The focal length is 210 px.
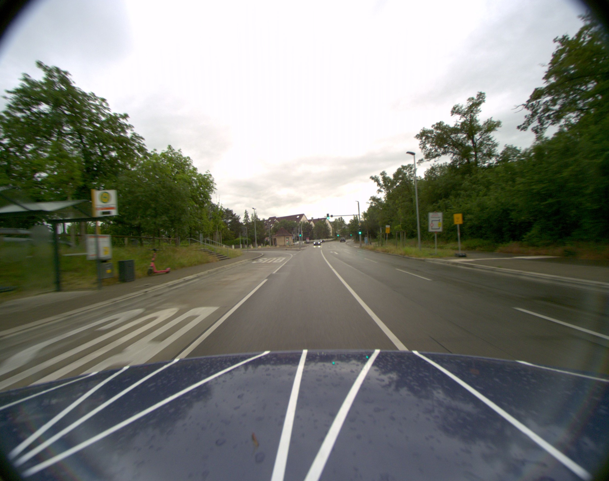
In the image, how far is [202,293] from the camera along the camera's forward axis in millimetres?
7260

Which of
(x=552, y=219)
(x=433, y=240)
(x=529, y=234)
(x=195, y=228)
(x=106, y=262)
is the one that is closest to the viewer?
(x=106, y=262)

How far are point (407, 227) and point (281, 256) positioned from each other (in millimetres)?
22626

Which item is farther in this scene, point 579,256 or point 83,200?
point 83,200

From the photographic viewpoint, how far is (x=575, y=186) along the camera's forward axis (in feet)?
32.4

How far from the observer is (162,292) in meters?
7.12

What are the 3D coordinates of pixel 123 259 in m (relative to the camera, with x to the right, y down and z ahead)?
(-8.68, 0.78, 10.22)

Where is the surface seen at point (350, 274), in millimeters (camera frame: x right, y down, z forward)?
(2068, 1458, 9774)

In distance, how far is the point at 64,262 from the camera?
27.3 feet

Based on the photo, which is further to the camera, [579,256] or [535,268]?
[579,256]

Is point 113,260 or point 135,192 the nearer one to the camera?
point 113,260

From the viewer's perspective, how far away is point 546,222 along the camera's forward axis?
12727 mm

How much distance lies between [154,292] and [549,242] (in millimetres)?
20050

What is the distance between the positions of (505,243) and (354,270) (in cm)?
1494

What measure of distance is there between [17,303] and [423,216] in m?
34.2

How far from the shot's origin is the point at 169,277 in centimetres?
976

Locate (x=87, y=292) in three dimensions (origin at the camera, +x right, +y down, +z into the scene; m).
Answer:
(-7.32, 1.67, 7.17)

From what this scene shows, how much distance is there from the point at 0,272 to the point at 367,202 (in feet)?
243

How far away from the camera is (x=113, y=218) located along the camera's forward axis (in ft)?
25.3

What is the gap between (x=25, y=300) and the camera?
629cm

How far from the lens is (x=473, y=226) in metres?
19.7

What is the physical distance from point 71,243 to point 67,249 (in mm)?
993

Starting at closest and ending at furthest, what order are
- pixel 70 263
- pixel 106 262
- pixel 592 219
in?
pixel 106 262 → pixel 70 263 → pixel 592 219
